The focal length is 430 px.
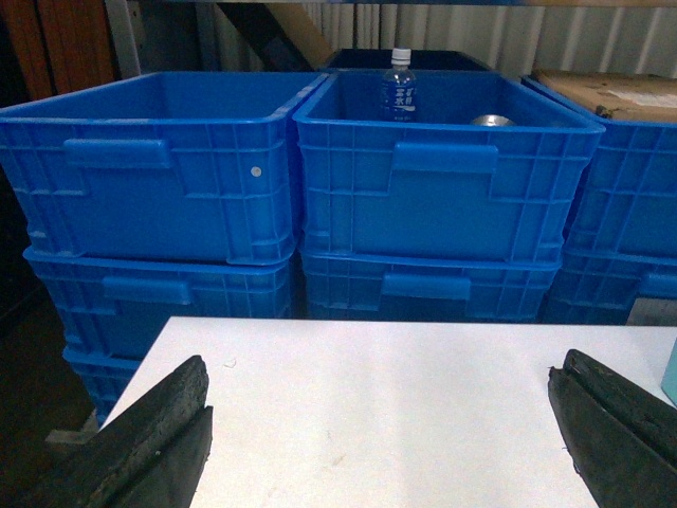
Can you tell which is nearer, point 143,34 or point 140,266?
point 140,266

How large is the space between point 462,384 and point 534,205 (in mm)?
210

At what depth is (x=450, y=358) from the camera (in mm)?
438

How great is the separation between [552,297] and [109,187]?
0.55 meters

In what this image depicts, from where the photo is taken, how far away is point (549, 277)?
1.658 ft

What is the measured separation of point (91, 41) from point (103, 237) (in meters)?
0.48

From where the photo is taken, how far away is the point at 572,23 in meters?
1.67

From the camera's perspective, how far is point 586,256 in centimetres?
52.7

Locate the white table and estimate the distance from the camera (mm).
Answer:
(381, 403), 387 mm

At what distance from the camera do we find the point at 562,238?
19.18 inches

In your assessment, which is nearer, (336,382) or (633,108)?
(336,382)

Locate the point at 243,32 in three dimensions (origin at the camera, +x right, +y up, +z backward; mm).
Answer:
(-278, 628, -1143)

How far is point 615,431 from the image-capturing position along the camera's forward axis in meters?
0.08

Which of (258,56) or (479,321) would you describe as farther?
(258,56)

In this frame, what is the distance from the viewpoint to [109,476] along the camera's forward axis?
0.06m

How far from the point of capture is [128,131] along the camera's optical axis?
16.15 inches

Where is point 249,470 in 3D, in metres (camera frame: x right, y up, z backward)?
(-0.076, -0.159, -0.330)

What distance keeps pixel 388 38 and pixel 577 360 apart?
1.88 meters
